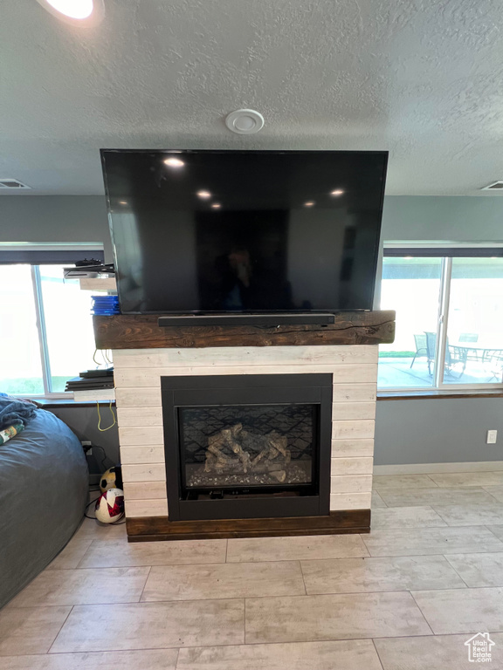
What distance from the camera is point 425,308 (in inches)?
102

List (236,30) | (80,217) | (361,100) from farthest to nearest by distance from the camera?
1. (80,217)
2. (361,100)
3. (236,30)

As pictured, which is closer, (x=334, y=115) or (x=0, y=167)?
(x=334, y=115)

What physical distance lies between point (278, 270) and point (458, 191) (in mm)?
1684

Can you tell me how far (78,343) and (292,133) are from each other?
2.38 meters

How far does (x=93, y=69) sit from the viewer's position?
1016 mm

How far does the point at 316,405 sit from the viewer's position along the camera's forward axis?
1.80m

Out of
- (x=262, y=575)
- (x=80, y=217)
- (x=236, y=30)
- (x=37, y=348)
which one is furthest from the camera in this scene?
(x=37, y=348)

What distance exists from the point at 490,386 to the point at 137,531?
307 centimetres

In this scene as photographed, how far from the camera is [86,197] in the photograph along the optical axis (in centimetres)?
215

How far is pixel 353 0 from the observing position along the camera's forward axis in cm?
79

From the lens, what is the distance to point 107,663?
116 cm

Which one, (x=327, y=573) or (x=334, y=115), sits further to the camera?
(x=327, y=573)

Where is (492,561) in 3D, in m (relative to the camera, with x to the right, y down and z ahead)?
(1.36, 1.28, 1.62)

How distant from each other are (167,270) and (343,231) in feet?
3.20

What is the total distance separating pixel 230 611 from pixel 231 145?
233 centimetres

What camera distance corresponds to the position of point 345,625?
4.25ft

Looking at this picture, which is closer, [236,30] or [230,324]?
[236,30]

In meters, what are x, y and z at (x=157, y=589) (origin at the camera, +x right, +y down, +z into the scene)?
(-0.48, 1.31, 1.47)

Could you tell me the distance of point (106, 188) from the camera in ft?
4.76

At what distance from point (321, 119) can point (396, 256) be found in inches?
59.0

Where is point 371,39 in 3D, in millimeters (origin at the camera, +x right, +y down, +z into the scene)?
(380, -936, 908)

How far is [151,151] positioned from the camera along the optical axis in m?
1.42
